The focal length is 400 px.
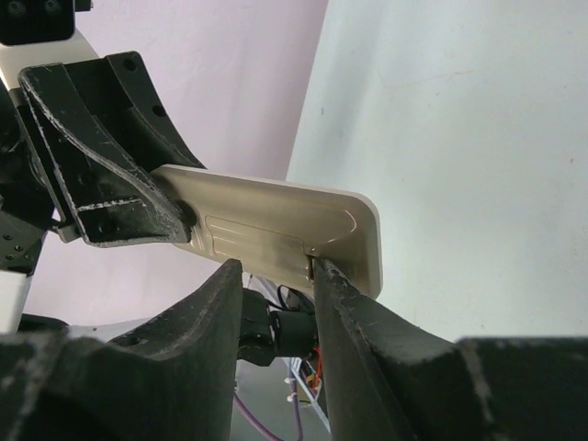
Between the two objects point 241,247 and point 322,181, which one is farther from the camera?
point 322,181

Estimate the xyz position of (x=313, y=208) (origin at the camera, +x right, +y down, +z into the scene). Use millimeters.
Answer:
(7, -5, 145)

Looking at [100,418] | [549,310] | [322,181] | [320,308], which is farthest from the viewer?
[322,181]

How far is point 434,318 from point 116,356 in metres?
0.38

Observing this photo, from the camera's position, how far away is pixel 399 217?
17.58 inches

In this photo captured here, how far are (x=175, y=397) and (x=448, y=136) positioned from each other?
0.40 m

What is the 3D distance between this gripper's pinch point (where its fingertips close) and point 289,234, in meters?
0.01

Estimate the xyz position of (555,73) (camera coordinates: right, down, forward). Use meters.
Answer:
(0.200, -0.113, 0.307)

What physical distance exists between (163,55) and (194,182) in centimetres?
61.0

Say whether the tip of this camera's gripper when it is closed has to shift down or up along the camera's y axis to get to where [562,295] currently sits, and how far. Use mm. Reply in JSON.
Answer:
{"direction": "down", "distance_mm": 34}

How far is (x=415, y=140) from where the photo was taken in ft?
1.45

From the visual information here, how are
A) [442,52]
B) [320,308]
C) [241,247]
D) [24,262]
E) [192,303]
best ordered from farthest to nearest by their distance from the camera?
[442,52] > [24,262] > [241,247] > [320,308] > [192,303]

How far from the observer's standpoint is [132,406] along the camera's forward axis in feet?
0.15

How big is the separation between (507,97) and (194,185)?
29.3cm

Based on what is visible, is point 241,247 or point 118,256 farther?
point 118,256

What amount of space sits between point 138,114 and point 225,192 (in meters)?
0.09

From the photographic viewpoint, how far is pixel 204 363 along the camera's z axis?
71 mm

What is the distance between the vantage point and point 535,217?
305mm

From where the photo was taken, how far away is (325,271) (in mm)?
127

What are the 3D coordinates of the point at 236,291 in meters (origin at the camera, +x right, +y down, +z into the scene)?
(-0.018, 0.022, 0.120)

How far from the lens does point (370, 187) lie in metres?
0.51

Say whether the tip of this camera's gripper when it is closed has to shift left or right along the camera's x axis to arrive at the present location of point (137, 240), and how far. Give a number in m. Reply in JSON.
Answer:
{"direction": "left", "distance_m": 0.077}

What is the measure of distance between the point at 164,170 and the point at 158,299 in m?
0.68

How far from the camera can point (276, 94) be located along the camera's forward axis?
783 mm

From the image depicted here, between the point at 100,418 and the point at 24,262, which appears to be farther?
the point at 24,262

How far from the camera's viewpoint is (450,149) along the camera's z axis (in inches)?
15.50

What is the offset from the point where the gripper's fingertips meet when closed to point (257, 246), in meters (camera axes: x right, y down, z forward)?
(-0.009, -0.006, 0.020)
